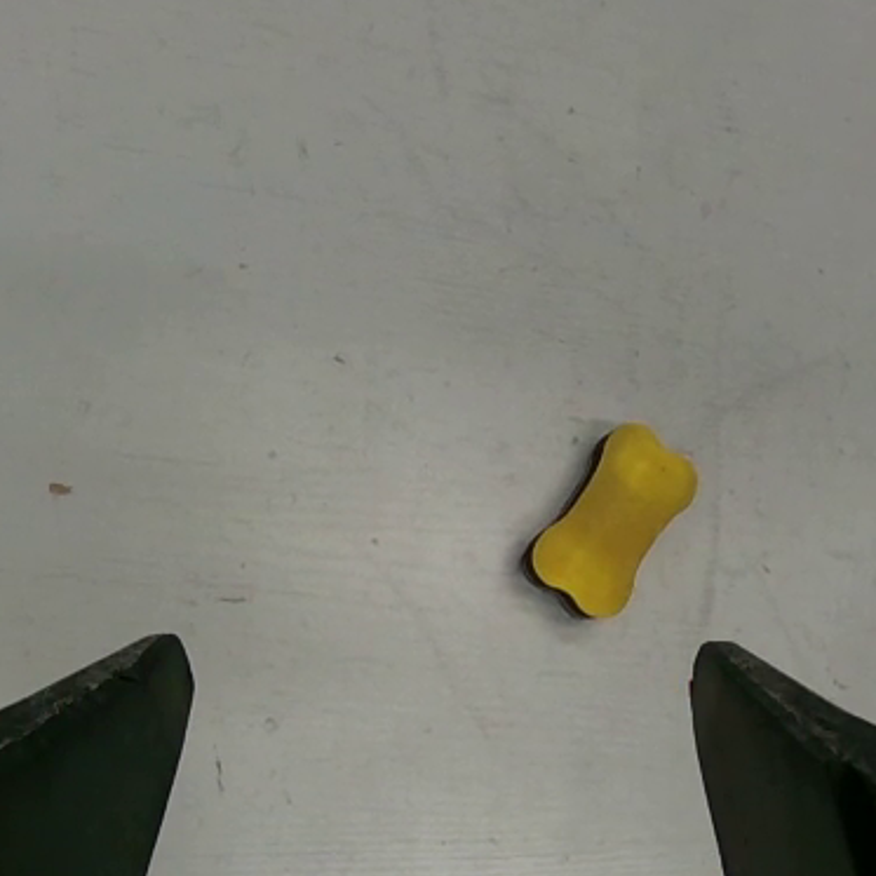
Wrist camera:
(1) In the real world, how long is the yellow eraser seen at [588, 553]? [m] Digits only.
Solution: 0.070
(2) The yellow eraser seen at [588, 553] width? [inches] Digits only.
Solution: 1.3
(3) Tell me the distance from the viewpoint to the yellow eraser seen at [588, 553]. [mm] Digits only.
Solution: 332
